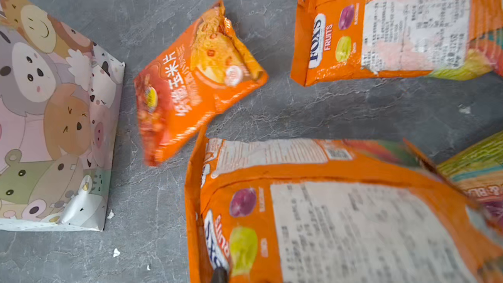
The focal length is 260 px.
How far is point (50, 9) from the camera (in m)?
0.511
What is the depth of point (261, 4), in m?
0.282
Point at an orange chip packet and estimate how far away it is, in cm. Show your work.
Location: (206, 72)
Edge pixels: (138, 122), (241, 42)
Apparent span = √((241 - 138)² + (122 - 42)²) = 130 px
Physical span ≈ 13.9 cm
Depth = focal length × physical span / apparent span = 260 × 13.9 / 130 = 27.8 cm
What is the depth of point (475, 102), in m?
0.181
